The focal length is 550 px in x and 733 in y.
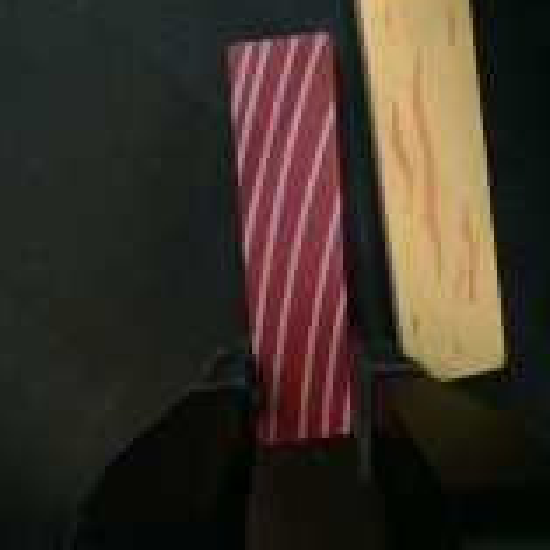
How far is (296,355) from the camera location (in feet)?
0.464

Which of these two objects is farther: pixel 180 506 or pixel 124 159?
pixel 124 159

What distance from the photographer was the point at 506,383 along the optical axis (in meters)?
0.145

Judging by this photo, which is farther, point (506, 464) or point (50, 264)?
point (50, 264)

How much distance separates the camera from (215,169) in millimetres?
147

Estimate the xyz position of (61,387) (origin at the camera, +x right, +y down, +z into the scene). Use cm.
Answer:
(-6.2, 2.4, 15.8)

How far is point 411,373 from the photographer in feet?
0.374

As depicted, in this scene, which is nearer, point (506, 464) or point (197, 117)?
point (506, 464)

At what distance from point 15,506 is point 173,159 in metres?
0.093

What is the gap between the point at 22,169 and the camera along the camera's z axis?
15.2 centimetres

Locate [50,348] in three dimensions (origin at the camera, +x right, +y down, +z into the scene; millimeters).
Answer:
(-64, 16, 157)

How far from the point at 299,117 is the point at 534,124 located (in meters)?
0.059

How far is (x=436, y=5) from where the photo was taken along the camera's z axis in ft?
0.427

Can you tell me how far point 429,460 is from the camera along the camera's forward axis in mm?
84

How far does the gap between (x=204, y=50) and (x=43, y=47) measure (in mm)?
44

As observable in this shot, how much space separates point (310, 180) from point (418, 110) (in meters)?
0.029

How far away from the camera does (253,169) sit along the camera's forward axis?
5.47 inches

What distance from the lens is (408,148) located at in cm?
13.5

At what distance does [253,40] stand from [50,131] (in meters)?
0.058

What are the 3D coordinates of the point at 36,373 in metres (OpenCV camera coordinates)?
(-0.069, 0.021, 0.158)
